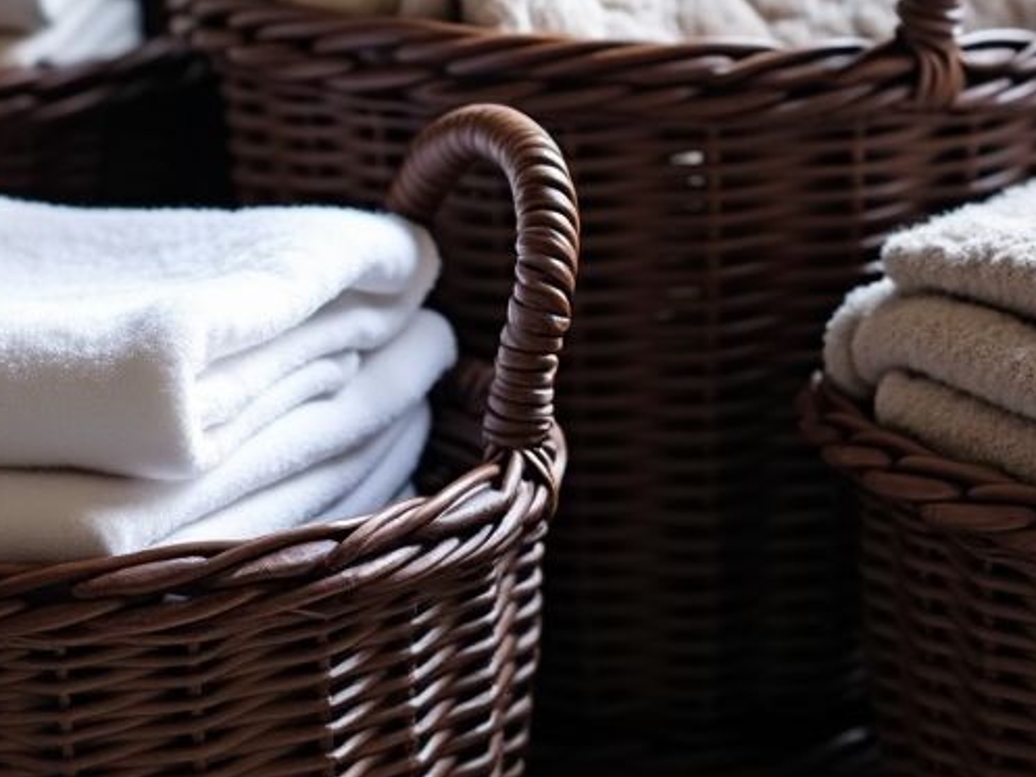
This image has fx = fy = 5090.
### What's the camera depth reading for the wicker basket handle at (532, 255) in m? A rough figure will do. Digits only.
2.0

